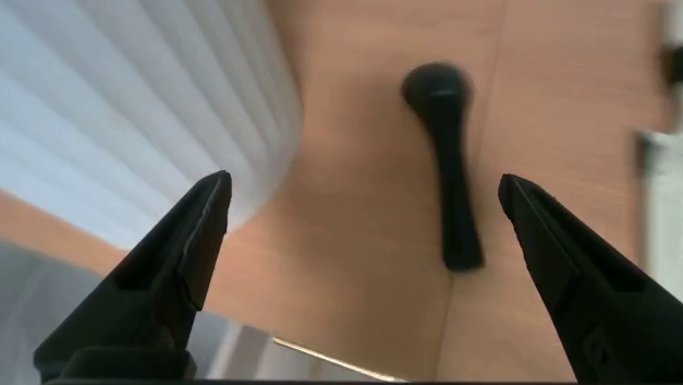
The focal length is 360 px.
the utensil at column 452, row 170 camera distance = 8.4 in.
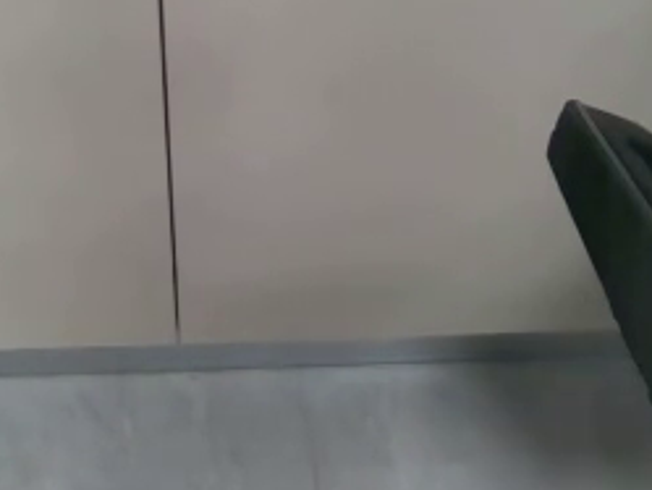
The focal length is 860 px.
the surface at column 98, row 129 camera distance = 22.8 in.
